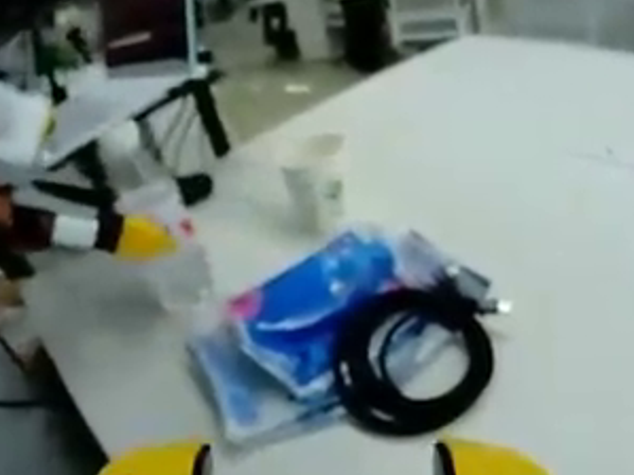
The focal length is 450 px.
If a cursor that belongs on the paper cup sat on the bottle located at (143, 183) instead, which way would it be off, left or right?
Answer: left
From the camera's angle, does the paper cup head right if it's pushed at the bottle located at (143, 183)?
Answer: no
